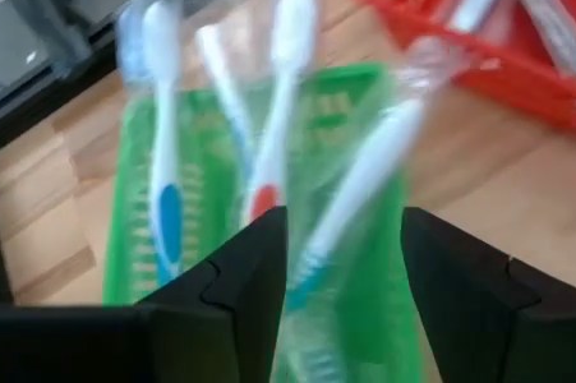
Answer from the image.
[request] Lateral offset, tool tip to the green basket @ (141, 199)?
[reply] Left by 7.7 cm
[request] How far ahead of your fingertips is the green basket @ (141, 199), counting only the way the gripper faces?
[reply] 5.0 cm
